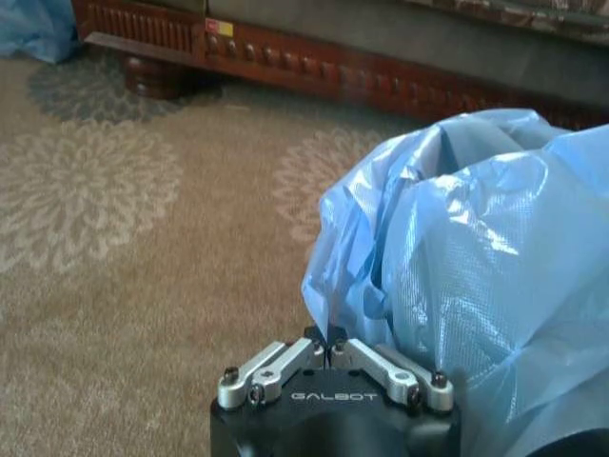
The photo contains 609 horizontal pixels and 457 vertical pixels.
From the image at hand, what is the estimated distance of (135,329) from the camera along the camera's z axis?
38.2 cm

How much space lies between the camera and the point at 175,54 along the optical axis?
2.150 feet

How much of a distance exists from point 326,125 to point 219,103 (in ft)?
0.896

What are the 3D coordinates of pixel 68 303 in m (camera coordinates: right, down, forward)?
(-0.303, 0.068, 0.388)

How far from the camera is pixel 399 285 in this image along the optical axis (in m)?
0.152

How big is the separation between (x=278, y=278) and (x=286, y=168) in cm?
23.3

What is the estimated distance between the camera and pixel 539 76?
25.90 inches

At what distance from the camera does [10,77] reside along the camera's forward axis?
2.242 feet

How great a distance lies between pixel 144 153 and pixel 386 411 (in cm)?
61.6

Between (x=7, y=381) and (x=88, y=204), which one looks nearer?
(x=7, y=381)

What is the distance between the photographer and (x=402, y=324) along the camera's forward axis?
0.151 m

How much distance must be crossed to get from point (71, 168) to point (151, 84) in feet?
0.850

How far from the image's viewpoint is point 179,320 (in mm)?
400

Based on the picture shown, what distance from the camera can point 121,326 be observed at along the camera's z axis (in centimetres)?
38.2

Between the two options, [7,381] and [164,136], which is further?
[164,136]

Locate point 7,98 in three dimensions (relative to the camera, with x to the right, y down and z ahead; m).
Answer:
(-0.618, -0.204, 0.633)

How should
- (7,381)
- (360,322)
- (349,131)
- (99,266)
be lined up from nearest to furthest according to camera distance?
(360,322)
(7,381)
(99,266)
(349,131)
